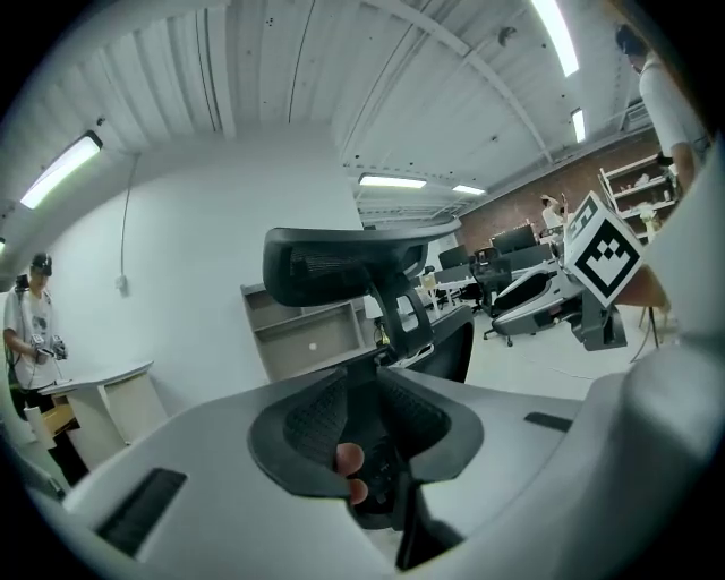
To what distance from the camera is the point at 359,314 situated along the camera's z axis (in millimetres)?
1163

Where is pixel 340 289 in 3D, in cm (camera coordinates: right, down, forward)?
(-3.6, 0.3, 28.0)

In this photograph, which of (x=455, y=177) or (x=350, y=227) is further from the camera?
(x=455, y=177)

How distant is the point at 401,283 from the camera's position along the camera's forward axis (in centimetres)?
24.3

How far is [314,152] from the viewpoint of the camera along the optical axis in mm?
1274

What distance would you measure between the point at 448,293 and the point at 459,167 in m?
2.682

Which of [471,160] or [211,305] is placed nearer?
[211,305]

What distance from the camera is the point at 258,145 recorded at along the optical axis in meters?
1.078

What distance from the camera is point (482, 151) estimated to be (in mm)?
2236

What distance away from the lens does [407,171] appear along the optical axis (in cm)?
267.5

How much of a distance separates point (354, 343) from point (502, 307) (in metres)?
1.047

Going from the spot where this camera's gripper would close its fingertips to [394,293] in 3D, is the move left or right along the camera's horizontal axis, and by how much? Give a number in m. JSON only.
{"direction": "right", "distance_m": 0.037}

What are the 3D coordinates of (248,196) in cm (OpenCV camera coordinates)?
(-82.7, -66.7, 102.5)

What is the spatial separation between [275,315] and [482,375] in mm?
1834

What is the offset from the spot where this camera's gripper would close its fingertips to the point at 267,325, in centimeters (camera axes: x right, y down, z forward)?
(-58.3, 17.9, 84.5)

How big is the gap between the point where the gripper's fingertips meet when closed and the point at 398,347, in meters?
0.108

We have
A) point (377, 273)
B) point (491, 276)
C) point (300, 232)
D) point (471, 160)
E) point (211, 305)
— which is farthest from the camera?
point (471, 160)

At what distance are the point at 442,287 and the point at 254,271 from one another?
10.189 ft

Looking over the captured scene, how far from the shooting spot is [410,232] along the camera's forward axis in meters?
0.188

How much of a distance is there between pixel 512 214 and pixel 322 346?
572.7cm

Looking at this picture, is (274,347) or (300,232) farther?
(274,347)

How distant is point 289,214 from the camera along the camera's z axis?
1.134 meters

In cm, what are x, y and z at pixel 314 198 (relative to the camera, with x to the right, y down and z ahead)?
(-37.4, -69.8, 122.4)

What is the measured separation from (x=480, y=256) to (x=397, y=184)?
154.6 cm

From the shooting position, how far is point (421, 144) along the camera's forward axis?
6.634ft

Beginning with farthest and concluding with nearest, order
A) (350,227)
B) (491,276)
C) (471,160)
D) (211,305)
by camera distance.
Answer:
(471,160), (491,276), (350,227), (211,305)

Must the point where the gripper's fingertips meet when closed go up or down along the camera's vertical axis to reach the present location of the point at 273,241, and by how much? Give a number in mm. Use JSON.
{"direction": "up", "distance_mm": 105}
